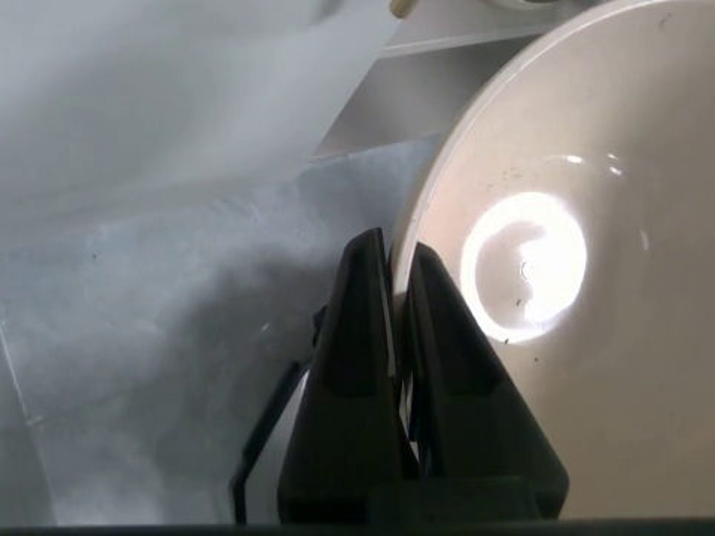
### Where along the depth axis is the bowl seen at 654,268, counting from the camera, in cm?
about 18.0cm

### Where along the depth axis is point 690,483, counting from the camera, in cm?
about 15.6cm

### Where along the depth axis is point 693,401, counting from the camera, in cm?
about 17.1cm

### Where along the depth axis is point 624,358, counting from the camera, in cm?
about 18.2cm

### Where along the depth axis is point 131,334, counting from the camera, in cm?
about 66.1cm

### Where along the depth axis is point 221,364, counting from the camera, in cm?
about 70.3cm

